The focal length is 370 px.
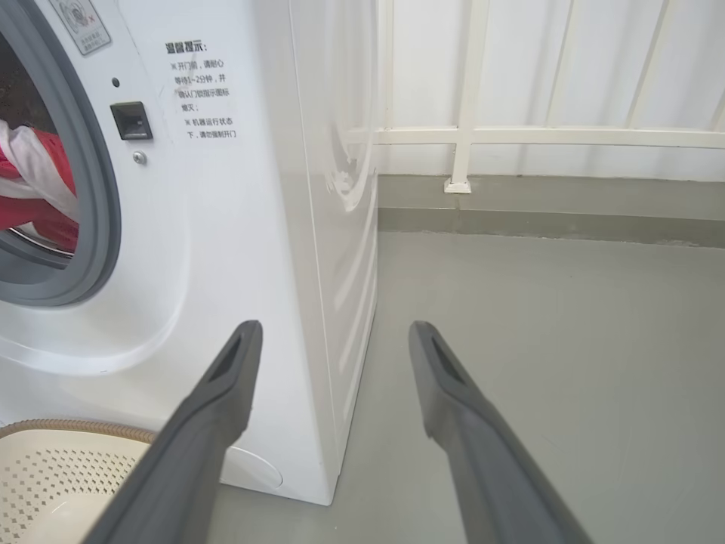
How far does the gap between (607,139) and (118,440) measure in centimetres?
112.1

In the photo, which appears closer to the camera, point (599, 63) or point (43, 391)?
point (43, 391)

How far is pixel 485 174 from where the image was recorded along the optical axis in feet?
3.608

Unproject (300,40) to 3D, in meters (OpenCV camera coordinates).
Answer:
(-0.036, -0.134, 0.208)

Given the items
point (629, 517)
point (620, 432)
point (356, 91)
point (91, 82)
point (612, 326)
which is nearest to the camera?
point (91, 82)

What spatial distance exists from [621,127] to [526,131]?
222 mm

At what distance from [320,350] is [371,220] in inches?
10.86

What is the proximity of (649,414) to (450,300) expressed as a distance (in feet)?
1.121

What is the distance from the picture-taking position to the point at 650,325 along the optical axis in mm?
685

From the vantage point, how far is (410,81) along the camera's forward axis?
89.9 cm

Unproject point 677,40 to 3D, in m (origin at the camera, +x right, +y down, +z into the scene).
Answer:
(0.673, -0.497, 0.820)

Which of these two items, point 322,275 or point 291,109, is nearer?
point 291,109

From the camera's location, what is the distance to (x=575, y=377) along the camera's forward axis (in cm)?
59.5

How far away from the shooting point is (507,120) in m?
0.947

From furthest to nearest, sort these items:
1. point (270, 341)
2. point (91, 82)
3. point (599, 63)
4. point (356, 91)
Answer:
1. point (599, 63)
2. point (356, 91)
3. point (270, 341)
4. point (91, 82)

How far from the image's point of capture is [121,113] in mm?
202

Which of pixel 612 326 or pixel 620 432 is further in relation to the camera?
pixel 612 326

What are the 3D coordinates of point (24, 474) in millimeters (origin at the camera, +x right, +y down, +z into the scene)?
(-417, 253, 399)

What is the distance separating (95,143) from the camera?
0.715 feet

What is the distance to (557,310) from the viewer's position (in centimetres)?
72.6

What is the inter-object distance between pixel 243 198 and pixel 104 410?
0.351 metres

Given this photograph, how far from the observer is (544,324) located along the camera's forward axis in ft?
2.281

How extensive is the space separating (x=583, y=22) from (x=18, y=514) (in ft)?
4.270
